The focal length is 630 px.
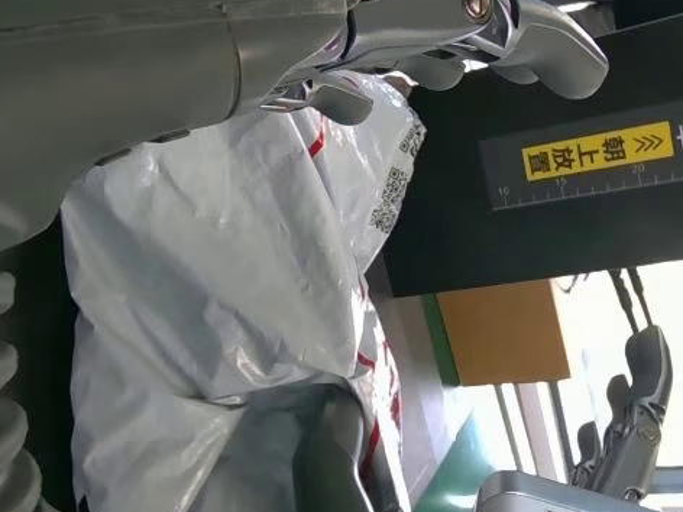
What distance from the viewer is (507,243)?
38.4 centimetres

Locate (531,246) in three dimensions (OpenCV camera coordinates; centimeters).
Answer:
(11.9, -0.6, 37.7)

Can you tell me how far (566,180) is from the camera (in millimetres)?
356

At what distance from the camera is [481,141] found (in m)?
0.38

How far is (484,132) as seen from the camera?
14.71 inches

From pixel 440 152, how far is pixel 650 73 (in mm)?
133

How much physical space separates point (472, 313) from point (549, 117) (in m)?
0.23

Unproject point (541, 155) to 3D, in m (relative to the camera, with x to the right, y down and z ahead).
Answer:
(0.120, -0.060, 0.360)

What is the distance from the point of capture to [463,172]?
1.267ft

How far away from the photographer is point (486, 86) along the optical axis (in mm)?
366

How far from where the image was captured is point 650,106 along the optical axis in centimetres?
32.3

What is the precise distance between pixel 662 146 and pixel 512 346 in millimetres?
254

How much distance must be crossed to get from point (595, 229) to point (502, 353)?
8.36 inches

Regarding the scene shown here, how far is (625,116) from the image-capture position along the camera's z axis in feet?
1.09

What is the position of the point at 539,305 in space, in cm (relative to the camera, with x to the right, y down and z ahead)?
(16.9, 4.3, 51.4)

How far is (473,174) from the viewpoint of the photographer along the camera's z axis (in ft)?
1.26
